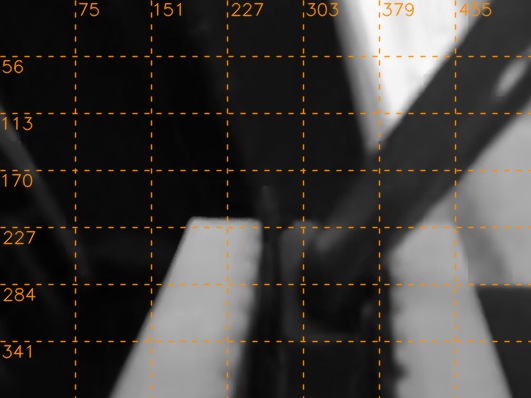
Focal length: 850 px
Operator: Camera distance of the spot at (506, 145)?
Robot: Maybe 0.345 metres.
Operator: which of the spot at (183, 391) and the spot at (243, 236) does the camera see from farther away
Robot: That's the spot at (243, 236).
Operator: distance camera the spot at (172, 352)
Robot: I'd estimate 0.081 metres.
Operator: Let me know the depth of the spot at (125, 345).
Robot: 0.083 metres.
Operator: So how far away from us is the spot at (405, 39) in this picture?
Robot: Roughly 0.337 metres.
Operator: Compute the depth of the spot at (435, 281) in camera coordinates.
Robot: It's 0.093 metres away.
